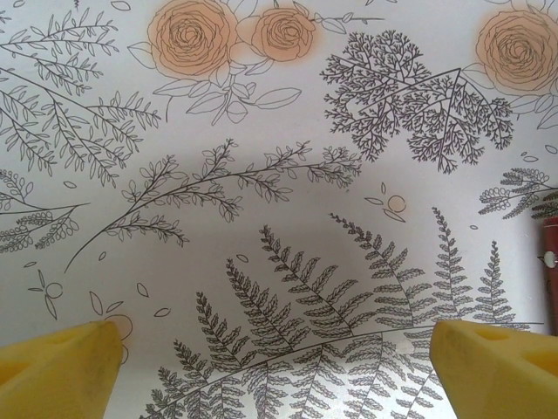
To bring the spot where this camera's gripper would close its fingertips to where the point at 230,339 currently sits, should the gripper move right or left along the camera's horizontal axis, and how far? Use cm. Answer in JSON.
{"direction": "left", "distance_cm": 2.2}

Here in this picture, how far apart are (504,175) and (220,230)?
0.12 m

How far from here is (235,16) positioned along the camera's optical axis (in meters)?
0.15

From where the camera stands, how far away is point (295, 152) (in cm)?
14.5

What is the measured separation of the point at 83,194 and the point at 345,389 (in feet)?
0.44

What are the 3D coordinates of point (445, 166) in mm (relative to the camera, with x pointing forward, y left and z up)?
(144, -70, 19)

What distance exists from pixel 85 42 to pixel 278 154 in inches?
3.99

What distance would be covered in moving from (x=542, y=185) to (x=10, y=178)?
0.23 m

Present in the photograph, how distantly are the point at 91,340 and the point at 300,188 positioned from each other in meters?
0.09

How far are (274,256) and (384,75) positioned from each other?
0.304ft

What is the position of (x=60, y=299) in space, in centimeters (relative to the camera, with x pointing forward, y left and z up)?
(13.8, 9.1, -3.7)

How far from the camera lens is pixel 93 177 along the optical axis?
5.67 inches

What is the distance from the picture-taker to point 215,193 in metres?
0.14

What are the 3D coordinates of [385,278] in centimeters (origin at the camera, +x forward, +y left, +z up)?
(13.9, -4.2, -2.8)

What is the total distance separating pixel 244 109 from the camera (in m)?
0.15

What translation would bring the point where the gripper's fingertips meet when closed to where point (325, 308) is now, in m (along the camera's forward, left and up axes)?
(0.044, -0.016, -0.005)

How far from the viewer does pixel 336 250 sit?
0.14 m

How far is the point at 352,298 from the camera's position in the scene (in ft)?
0.45

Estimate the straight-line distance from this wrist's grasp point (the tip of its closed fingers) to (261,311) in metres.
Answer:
0.04

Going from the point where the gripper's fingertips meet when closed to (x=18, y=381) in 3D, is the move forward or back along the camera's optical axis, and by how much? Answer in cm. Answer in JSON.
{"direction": "back", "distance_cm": 3.5}

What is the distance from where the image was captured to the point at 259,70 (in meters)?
0.15

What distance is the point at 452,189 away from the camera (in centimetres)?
14.3
